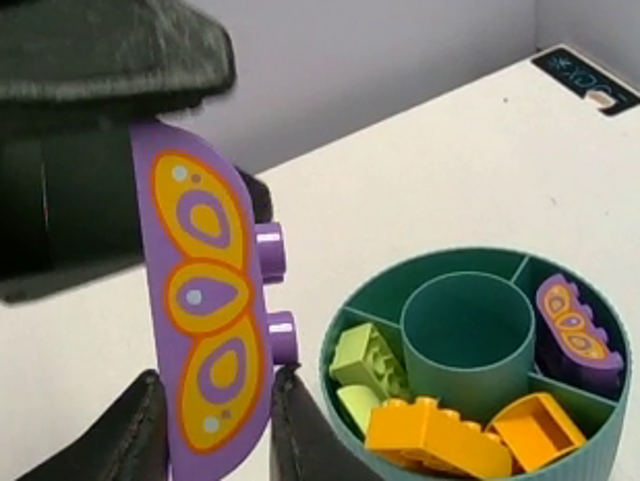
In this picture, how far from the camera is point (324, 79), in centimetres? 73.0 cm
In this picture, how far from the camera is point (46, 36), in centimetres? 13.5 cm
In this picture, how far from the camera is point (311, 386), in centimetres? 52.4 cm
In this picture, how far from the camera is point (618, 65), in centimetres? 70.6 cm
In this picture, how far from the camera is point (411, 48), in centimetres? 74.9 cm
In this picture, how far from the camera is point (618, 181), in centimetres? 61.7 cm
